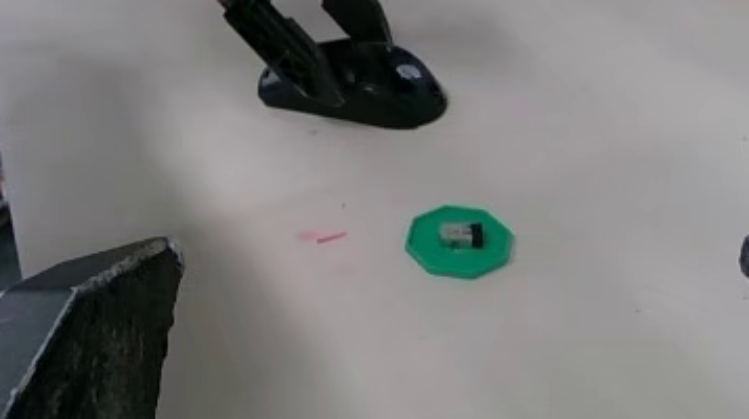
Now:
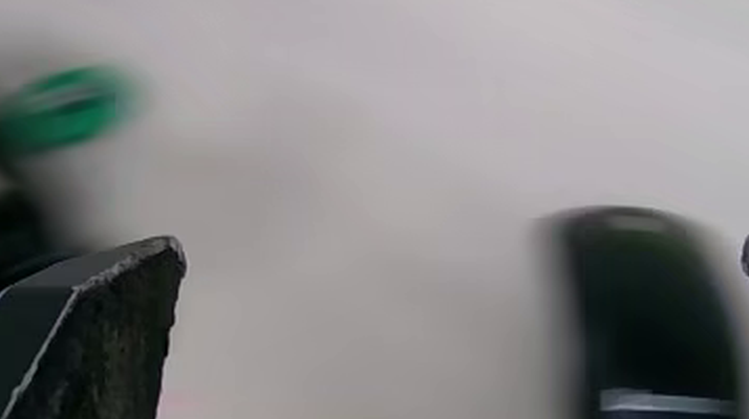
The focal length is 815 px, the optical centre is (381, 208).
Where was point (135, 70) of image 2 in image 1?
[507, 208]
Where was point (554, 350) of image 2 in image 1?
out of view
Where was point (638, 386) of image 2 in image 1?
out of view
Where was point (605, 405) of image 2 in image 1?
out of view
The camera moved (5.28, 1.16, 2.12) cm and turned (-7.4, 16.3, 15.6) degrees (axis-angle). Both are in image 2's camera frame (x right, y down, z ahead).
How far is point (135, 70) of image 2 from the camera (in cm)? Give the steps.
In image 1: (507, 208)
Lens distortion: small
Without the rotation = (507, 208) rotated by (7.4, -16.3, -15.6) degrees = (257, 100)
Parallax in x = 257 - 135 = 122 px
Pixels from centre = 257 - 381 = -124 px
Depth = (focal length * move right - pixels from centre * move ahead) / parallax = (815 * 5.28 - (-124) * 2.12) / 122 = (4303.2 - (-262.88)) / 122 = 4566.08 / 122 = 37.4 cm
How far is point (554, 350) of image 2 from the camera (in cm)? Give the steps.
In image 1: out of view, so can't triangulate
Estimated depth ~ 25.6 cm
